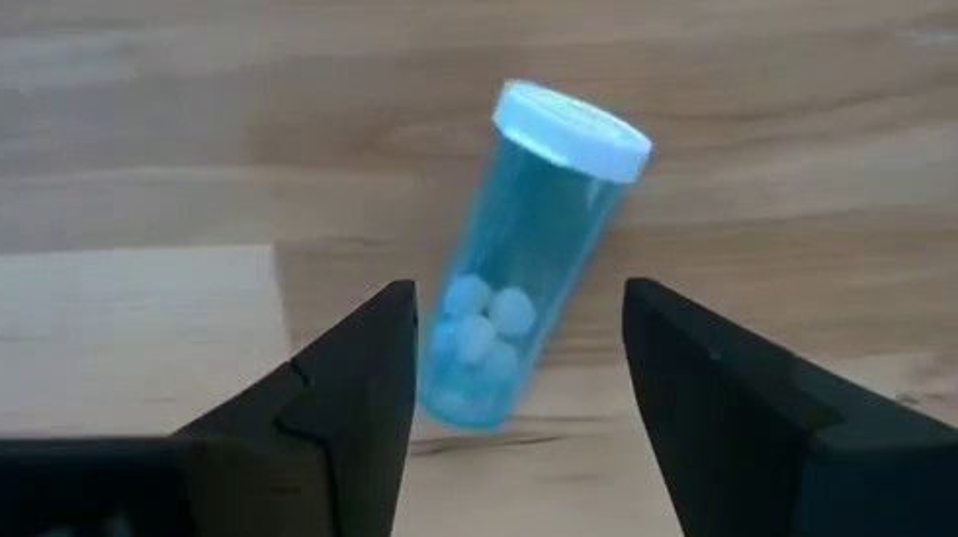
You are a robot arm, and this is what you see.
Please report the distance between the fingertips and the white cap. [cm]
3.1

Please report the distance between the fingertips and the pale teal medicine bottle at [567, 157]. [cm]
2.6

